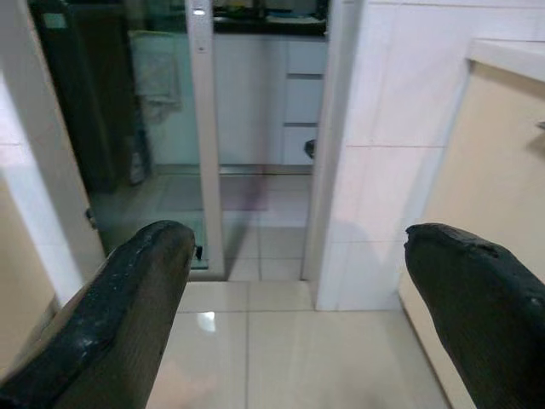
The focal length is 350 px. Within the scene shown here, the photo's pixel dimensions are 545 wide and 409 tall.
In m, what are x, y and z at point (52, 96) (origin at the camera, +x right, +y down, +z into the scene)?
(-0.511, -0.239, 0.801)

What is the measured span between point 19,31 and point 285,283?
35.73 inches

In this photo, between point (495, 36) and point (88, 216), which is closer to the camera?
point (495, 36)

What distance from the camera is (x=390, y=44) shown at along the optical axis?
0.64 meters

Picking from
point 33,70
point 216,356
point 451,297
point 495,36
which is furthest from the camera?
point 216,356

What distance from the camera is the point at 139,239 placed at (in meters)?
0.08

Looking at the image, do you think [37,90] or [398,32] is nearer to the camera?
[398,32]

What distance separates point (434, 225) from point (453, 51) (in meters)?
0.68

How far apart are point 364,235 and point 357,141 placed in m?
0.25

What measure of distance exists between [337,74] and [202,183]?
17.78 inches

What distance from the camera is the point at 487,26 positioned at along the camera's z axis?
0.61m

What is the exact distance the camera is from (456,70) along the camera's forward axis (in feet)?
2.14

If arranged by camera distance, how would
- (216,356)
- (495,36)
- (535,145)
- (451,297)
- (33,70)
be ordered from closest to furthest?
(451,297)
(535,145)
(495,36)
(33,70)
(216,356)

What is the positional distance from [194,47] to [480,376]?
83.9 centimetres

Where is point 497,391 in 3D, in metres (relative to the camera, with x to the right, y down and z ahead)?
(0.045, 0.039, 0.069)

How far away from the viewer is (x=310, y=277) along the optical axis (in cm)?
103.6

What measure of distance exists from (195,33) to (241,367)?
0.81 meters

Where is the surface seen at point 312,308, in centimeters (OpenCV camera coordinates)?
(11.7, 31.9, 100.7)

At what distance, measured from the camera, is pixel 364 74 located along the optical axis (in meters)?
0.66

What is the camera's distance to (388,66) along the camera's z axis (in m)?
0.65

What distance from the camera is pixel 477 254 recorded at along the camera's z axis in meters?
0.07

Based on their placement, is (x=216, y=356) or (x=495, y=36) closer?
(x=495, y=36)

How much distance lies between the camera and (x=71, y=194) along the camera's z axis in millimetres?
883
